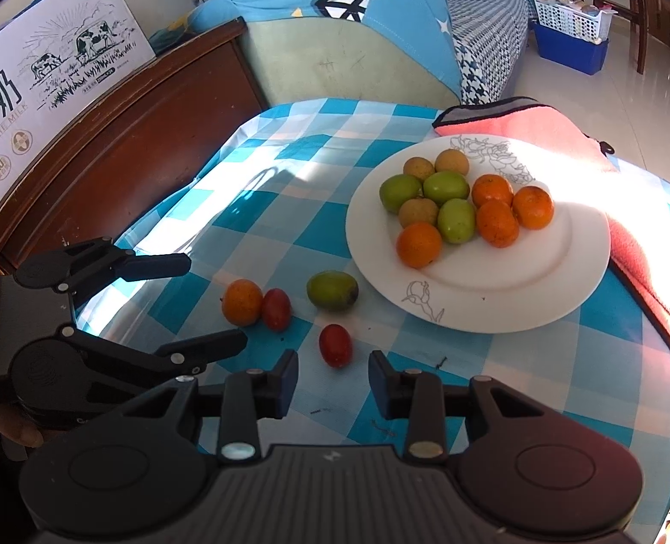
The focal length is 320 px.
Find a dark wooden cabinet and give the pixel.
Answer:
[122, 136]

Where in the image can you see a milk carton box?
(48, 67)

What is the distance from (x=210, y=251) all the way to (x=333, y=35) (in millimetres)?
319

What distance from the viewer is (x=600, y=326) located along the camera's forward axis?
15.2cm

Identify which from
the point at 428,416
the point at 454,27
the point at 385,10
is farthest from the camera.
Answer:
the point at 454,27

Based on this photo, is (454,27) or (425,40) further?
(454,27)

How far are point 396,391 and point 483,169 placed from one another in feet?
0.764

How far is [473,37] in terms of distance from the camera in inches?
16.99

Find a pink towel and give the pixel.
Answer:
(544, 118)

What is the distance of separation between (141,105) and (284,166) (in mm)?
211

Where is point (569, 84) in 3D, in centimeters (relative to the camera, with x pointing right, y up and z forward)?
(101.0, 82.0, 91.3)

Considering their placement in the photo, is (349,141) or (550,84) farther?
(550,84)

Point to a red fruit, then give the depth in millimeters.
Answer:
(276, 309), 210 millimeters

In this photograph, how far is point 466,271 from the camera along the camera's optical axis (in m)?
0.196

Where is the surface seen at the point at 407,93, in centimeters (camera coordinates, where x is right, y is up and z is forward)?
(9.5, 23.3, 36.0)

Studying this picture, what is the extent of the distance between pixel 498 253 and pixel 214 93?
434 mm

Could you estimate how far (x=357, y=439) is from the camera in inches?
6.31

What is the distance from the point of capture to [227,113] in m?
0.431

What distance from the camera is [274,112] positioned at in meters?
0.458

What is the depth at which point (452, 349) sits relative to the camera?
17.6 centimetres

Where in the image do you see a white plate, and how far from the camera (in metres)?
[550,269], 0.173 metres

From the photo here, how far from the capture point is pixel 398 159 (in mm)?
275

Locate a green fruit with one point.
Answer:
(332, 290)
